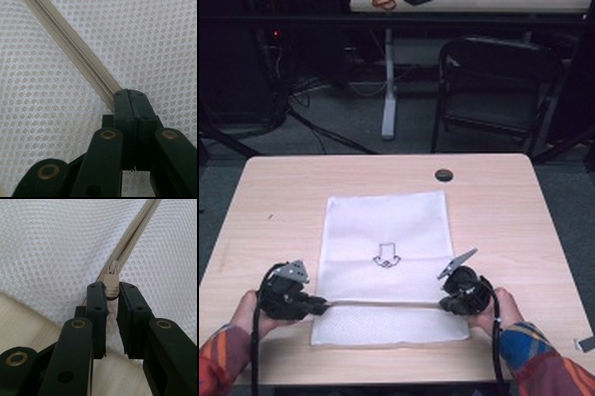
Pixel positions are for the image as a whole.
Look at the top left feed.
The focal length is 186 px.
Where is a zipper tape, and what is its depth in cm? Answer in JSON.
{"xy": [72, 43], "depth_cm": 10.4}
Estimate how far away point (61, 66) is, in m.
0.10
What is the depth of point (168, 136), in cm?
6.6
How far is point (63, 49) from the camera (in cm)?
10.4
